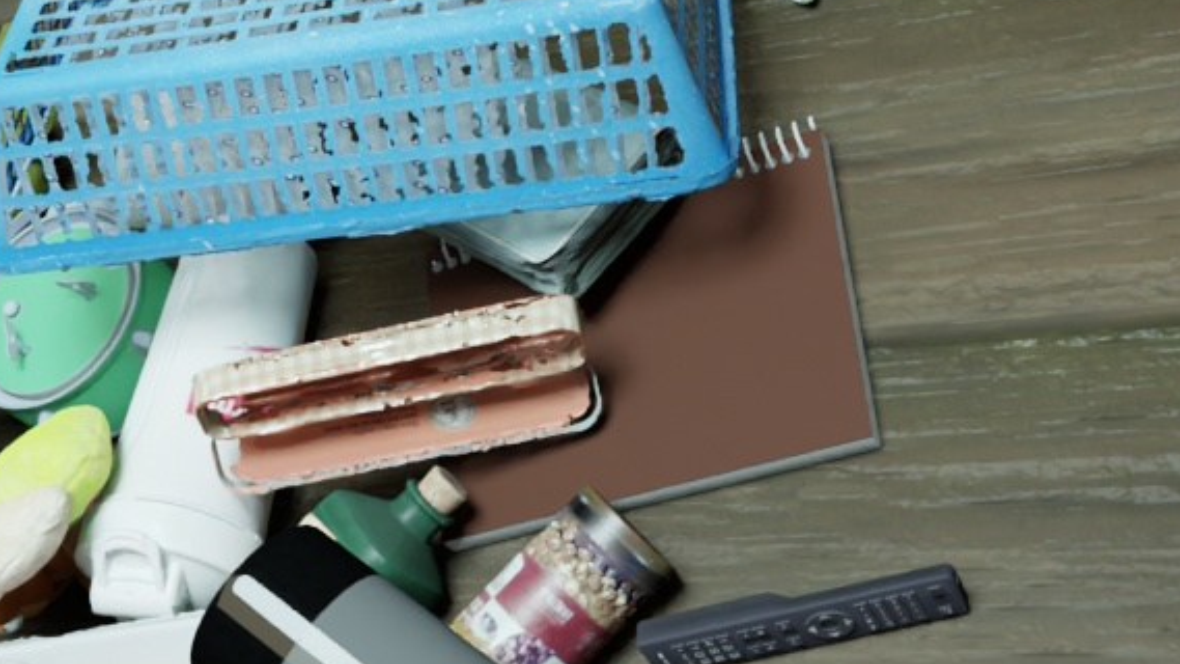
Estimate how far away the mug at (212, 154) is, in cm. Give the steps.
Edge pixels: (118, 155), (298, 155)
Physical span across the view ≈ 9.9 cm
Span in pixels = 298 - 118 = 180 px
Focal length ≈ 1900 px
Depth = focal length · physical span / span in pixels = 1900 · 9.9 / 180 = 104.5 cm
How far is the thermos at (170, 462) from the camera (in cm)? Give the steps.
Edge pixels: (280, 244), (144, 619)
Physical span across the view ≈ 20.3 cm
Span in pixels = √((280 - 144)² + (619 - 244)²) = 399 px
Depth = focal length · physical span / span in pixels = 1900 · 20.3 / 399 = 96.7 cm
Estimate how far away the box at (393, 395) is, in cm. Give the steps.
Edge pixels: (200, 428), (586, 351)
Physical span across the view ≈ 18.2 cm
Span in pixels = √((586 - 200)² + (428 - 351)²) = 394 px
Depth = focal length · physical span / span in pixels = 1900 · 18.2 / 394 = 87.8 cm
